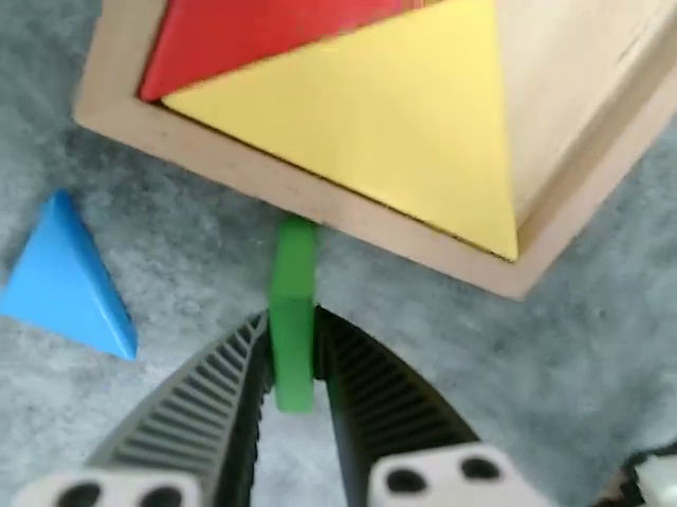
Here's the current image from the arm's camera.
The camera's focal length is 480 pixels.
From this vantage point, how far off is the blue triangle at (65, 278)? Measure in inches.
4.3 inches.
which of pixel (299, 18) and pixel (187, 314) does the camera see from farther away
Pixel (187, 314).
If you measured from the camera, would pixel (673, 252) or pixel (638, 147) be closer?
Pixel (638, 147).
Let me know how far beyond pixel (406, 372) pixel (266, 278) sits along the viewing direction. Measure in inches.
1.0 inches.
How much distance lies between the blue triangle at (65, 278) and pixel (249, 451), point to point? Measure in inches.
2.2 inches.
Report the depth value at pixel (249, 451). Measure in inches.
3.6 inches.
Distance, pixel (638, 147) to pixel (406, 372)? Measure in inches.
2.9 inches.
